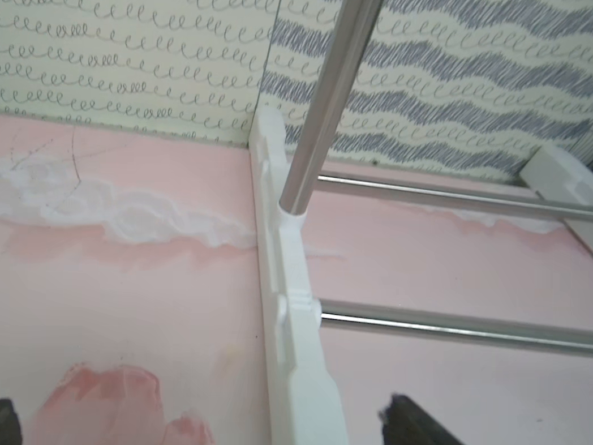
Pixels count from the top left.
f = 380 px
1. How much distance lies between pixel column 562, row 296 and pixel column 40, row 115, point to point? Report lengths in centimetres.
~60.3 centimetres
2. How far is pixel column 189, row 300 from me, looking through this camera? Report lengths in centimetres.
~29.8 centimetres
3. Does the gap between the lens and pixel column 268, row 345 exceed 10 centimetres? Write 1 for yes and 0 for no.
1
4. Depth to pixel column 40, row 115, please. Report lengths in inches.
~16.8 inches
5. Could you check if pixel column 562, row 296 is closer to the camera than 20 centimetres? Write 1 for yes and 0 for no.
0
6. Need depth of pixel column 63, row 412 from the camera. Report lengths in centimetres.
~21.3 centimetres
